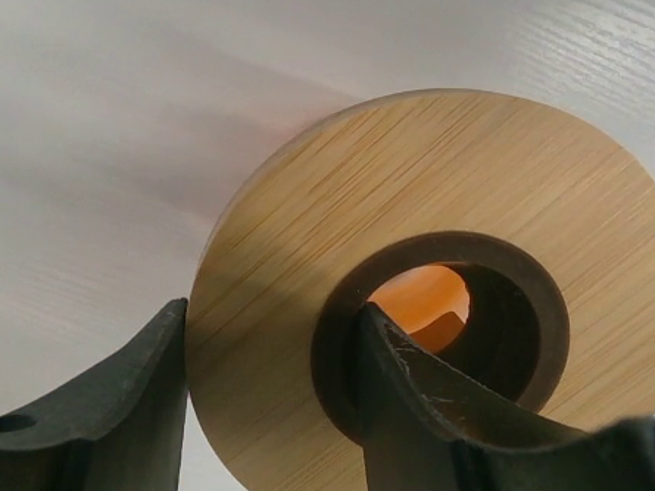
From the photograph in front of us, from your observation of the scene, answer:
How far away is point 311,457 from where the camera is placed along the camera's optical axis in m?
0.143

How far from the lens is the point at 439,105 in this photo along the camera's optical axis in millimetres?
119

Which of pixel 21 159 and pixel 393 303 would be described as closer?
pixel 393 303

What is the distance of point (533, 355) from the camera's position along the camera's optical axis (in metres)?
0.142

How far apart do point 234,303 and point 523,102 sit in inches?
2.94

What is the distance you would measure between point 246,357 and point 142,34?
17.3cm

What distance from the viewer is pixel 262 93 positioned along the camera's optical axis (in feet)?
0.832

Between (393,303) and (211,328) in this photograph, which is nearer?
(211,328)

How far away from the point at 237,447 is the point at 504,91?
0.641 feet

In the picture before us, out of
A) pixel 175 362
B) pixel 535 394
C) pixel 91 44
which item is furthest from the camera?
pixel 91 44

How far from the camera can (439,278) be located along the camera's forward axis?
0.155 meters

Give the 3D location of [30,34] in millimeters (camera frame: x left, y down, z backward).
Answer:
(130, -92, -240)

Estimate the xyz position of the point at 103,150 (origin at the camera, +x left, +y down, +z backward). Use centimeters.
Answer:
(10.3, -4.4, -25.7)

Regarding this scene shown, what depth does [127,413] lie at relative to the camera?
0.078m

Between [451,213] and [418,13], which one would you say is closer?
[451,213]

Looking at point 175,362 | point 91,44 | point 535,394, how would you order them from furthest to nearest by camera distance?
point 91,44
point 535,394
point 175,362

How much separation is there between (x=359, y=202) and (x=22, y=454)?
8.7cm

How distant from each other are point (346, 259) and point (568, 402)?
6.8 cm

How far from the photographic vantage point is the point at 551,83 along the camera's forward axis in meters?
0.260

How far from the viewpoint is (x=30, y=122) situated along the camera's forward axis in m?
0.251

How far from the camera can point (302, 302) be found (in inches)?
5.11

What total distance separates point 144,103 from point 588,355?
20.2 cm

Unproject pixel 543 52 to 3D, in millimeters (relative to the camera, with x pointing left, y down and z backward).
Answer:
(-94, -84, -256)
